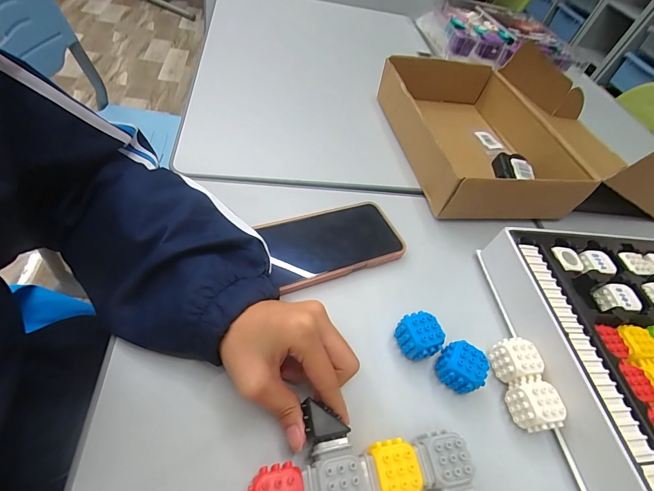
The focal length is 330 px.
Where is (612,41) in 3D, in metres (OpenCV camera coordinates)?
(1.426, -1.018, 1.658)

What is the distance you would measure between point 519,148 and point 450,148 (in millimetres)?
106

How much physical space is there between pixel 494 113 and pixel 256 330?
1.946ft

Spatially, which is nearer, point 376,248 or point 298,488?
point 298,488

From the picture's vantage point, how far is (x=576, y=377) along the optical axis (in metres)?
0.28

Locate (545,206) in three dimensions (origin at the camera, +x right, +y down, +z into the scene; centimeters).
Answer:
(28.6, -5.1, 43.5)

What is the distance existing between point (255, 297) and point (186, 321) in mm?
53

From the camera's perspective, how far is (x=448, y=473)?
226mm

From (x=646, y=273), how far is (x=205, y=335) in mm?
467

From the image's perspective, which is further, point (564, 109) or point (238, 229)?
point (564, 109)

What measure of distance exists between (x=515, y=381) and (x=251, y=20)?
974 millimetres

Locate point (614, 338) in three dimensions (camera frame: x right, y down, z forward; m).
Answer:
(0.270, 0.088, 0.312)

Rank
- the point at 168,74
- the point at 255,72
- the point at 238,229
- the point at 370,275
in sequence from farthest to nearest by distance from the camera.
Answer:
the point at 168,74, the point at 255,72, the point at 370,275, the point at 238,229

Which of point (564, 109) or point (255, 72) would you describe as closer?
point (564, 109)

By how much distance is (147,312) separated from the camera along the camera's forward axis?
26.0cm

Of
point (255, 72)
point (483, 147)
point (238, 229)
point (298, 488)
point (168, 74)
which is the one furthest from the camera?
point (168, 74)

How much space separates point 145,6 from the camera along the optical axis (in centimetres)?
191.5

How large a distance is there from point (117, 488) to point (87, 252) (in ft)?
0.64

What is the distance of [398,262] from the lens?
376 mm

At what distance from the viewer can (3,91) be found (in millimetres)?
228

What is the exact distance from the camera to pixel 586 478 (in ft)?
0.84

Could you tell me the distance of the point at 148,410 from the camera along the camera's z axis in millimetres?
248

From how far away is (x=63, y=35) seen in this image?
71.3cm
